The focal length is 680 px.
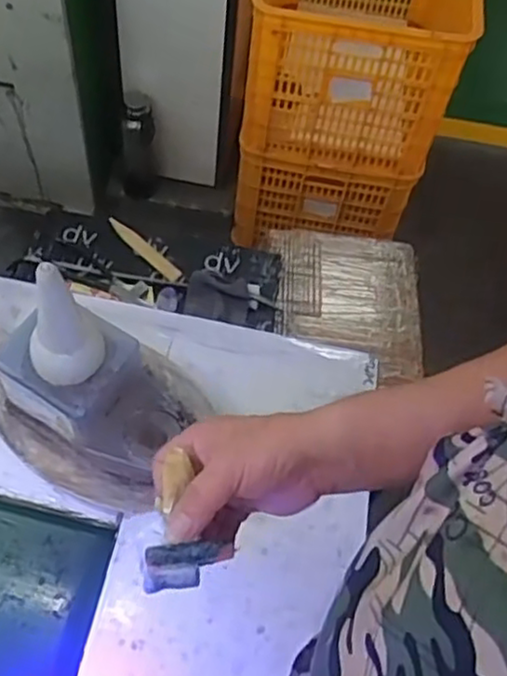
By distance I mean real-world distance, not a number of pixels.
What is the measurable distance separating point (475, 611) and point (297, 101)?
1336 millimetres

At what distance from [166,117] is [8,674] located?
1378mm

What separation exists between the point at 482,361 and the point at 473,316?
1726mm

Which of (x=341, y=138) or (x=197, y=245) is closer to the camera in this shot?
(x=341, y=138)

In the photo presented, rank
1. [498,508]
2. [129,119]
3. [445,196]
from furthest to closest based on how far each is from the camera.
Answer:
[445,196], [129,119], [498,508]

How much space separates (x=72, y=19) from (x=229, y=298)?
833 millimetres

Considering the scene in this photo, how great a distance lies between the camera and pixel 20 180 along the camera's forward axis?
6.188ft

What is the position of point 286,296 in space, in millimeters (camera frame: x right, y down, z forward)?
(52, -71, 1105)

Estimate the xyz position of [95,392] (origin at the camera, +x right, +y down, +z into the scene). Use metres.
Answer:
(-0.152, 0.050, 0.652)

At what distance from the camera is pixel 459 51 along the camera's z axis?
1280mm

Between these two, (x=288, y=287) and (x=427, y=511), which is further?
(x=288, y=287)

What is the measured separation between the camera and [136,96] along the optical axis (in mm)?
1649

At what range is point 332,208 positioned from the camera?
1.771 metres

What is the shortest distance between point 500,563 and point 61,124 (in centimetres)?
163.0

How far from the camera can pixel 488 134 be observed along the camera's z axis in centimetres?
225.4

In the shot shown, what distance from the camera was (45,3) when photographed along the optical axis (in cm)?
133.0

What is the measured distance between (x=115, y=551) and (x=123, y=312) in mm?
279

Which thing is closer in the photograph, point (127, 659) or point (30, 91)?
point (127, 659)

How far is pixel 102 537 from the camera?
760mm

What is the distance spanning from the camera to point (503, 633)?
278 millimetres

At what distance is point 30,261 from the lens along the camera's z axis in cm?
100.7

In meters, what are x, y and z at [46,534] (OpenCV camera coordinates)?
(-0.227, 0.209, 0.757)

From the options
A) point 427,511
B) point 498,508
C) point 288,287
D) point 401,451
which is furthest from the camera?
point 288,287
